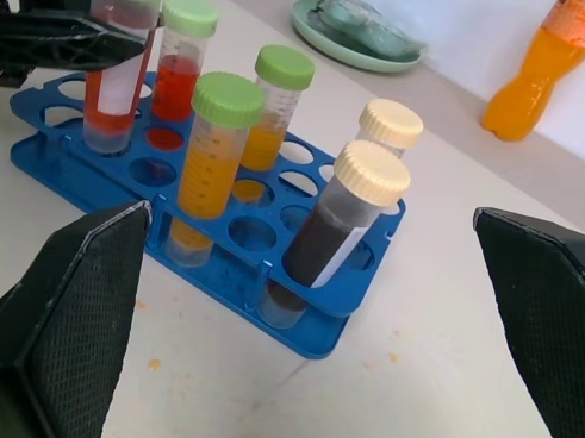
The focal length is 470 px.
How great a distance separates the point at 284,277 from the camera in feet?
0.813

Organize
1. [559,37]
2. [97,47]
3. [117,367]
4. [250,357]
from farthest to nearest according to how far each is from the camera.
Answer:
[559,37] → [250,357] → [97,47] → [117,367]

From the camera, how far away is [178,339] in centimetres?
25.4

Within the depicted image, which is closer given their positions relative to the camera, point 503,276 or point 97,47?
point 503,276

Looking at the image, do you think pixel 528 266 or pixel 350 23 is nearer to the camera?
pixel 528 266

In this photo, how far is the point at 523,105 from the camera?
57.7 cm

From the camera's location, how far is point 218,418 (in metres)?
0.232

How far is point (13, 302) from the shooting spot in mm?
60

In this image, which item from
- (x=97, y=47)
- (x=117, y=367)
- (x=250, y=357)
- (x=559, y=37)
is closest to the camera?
(x=117, y=367)

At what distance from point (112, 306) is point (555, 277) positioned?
0.072 m

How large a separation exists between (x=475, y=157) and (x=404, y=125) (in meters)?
0.320

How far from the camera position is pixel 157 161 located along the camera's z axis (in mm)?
284

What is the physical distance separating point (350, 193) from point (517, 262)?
126mm

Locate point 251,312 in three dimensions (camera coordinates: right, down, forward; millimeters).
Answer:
(-24, 54, 275)

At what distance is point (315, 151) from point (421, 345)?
15.2cm

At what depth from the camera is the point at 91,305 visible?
0.070m

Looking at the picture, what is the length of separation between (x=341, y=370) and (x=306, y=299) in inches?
2.36

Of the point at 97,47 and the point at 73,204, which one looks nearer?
the point at 97,47

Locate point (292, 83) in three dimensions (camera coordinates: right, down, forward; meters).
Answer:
(0.000, -0.076, 0.263)

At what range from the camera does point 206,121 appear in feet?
0.719

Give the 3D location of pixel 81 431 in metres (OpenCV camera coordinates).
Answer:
(-0.031, 0.031, 0.068)

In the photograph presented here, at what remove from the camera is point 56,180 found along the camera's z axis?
0.291 m

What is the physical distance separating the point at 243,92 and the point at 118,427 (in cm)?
16.5
